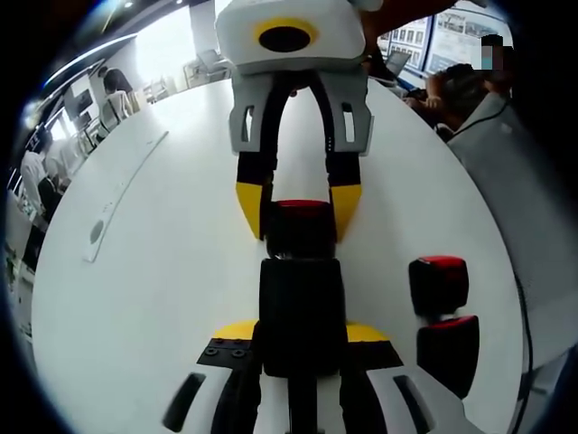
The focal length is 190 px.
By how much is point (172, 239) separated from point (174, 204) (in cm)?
4.7

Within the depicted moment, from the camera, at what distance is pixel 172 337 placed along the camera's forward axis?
0.367ft

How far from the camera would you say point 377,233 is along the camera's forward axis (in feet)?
0.528

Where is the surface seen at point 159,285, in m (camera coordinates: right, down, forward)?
(-0.125, 0.048, 0.134)

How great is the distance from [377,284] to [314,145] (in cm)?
18.3

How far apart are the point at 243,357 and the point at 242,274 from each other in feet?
0.267

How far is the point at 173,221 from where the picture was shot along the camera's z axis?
0.557 feet

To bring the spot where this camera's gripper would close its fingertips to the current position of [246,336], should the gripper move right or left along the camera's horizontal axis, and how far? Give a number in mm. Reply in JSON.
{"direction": "left", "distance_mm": 30}

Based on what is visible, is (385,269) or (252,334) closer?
(252,334)

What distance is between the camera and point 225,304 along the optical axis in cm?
13.0

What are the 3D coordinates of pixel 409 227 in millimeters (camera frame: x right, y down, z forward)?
(109, -4, 165)

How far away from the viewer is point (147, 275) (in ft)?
0.452

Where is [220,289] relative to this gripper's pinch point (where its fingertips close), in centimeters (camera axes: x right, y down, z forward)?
(-6.4, -1.3, 2.0)

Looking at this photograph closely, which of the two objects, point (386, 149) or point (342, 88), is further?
point (386, 149)

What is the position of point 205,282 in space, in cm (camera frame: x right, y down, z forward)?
(-7.5, 4.1, 13.8)

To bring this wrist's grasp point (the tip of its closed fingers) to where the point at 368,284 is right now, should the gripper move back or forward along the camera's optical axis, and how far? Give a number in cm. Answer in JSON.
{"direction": "forward", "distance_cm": 2.2}

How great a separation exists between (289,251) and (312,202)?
0.041 meters

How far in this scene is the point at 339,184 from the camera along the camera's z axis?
0.126 metres

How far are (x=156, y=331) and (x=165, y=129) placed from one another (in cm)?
39.5

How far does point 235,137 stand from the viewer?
0.121 m

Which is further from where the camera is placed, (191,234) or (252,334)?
(191,234)

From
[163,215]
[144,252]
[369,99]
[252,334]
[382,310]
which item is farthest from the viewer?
[369,99]

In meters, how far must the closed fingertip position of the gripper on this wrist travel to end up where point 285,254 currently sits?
0.048

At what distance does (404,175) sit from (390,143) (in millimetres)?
75

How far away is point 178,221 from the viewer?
0.169 meters

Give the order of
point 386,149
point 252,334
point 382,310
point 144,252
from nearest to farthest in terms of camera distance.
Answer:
1. point 252,334
2. point 382,310
3. point 144,252
4. point 386,149

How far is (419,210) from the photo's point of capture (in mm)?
176
